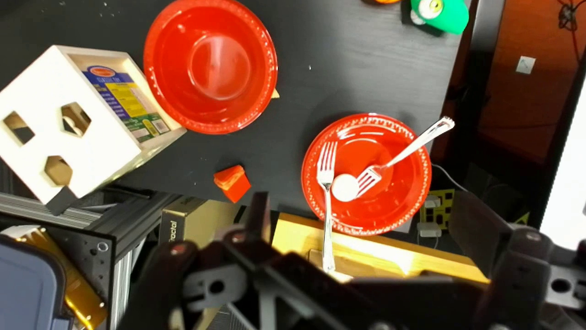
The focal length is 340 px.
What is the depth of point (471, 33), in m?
1.136
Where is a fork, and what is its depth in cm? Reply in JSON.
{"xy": [327, 176], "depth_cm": 46.7}
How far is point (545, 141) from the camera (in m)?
1.234
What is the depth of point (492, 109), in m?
1.225
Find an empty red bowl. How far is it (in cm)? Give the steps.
Location: (214, 63)
Opposite edges: (143, 67), (277, 67)
Apparent size = 277 - 143 = 134 px
Actual size ≈ 17.5 cm
Depth = focal length × actual size / apparent size = 340 × 17.5 / 134 = 44.4 cm
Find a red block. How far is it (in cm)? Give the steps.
Location: (232, 184)
Opposite edges: (223, 169), (245, 193)
Apparent size = √((245 - 223)² + (193 - 169)²) = 33 px
Actual size ≈ 4.8 cm
Depth = focal length × actual size / apparent size = 340 × 4.8 / 33 = 49.5 cm
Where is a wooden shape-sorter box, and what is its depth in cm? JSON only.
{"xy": [95, 119], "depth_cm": 36.4}
